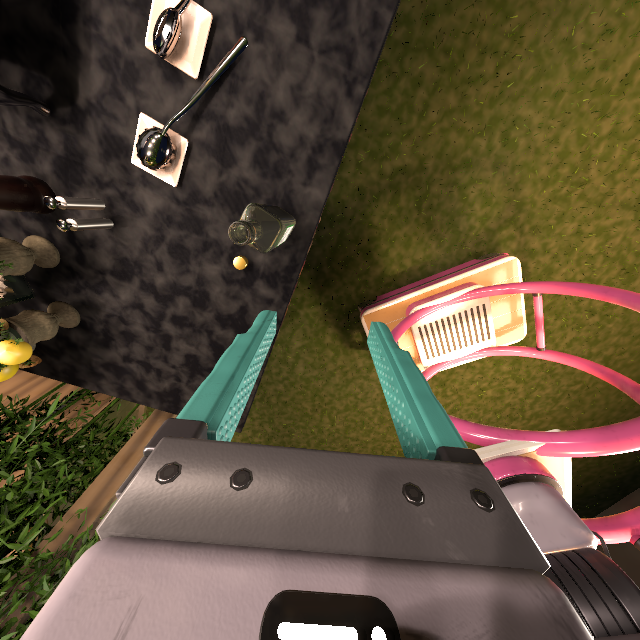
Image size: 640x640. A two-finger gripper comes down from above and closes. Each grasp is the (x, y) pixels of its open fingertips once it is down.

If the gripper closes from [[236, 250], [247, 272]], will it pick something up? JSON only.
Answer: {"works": true}

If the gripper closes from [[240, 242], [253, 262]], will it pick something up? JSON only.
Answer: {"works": false, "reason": "slips"}

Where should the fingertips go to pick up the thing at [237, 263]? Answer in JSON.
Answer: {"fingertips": [[235, 251], [248, 271]]}

